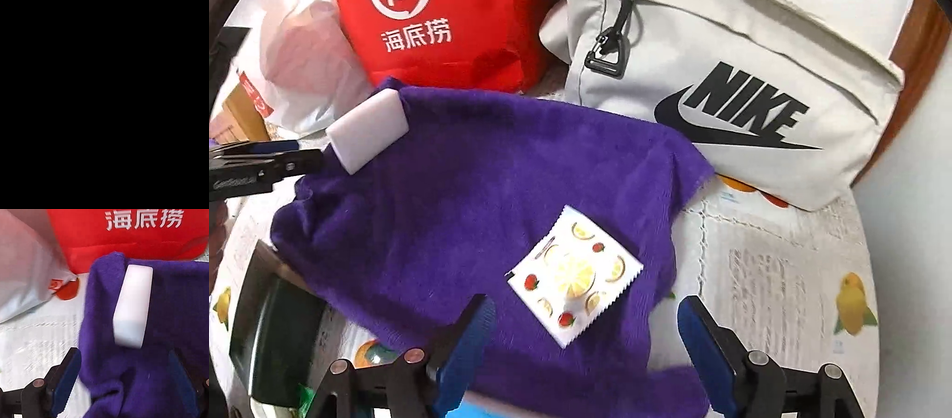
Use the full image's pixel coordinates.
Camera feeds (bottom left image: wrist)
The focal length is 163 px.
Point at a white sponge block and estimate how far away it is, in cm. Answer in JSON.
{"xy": [133, 307], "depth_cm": 14.3}
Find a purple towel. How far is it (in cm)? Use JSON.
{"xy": [207, 310], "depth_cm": 21.2}
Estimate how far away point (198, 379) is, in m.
0.074
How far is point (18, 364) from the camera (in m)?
0.175
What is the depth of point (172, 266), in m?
0.208
